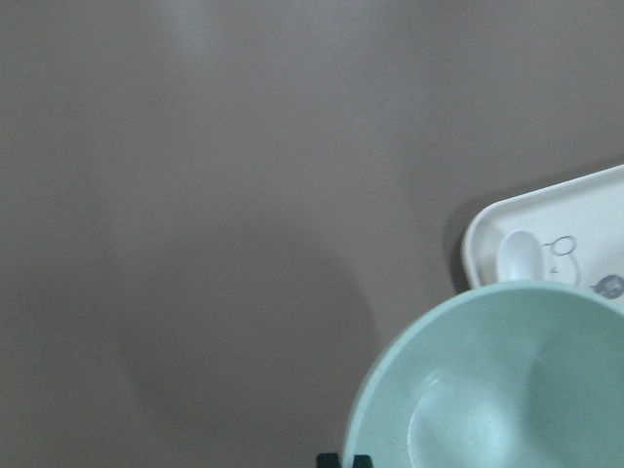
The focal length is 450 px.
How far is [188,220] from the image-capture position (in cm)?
27.7

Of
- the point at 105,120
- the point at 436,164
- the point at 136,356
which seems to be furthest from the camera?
the point at 436,164

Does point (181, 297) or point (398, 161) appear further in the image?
point (398, 161)

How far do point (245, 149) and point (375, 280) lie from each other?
0.118 meters

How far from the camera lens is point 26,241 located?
26.1 centimetres

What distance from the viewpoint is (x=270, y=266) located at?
0.919 ft

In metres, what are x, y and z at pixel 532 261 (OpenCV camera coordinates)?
(0.141, 0.016, 0.290)

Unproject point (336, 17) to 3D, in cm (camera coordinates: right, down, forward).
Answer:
(1.7, -15.4, 31.7)

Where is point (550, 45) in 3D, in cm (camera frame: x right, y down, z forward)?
(18.0, -14.5, 34.2)

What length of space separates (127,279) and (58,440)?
93 mm

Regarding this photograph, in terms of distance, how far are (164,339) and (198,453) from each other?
6.7cm

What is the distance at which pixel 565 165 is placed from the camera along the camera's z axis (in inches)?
12.84

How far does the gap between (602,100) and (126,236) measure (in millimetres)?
352

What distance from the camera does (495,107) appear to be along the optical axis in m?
0.325

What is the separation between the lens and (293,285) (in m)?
0.280

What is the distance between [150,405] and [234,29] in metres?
0.242

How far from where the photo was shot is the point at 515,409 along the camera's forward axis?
0.201 metres

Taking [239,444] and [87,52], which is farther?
[87,52]

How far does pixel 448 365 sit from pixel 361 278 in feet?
0.323

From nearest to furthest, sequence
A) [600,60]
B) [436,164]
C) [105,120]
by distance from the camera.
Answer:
[105,120], [436,164], [600,60]

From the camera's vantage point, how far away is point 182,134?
0.286 m

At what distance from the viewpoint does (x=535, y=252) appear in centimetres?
28.9
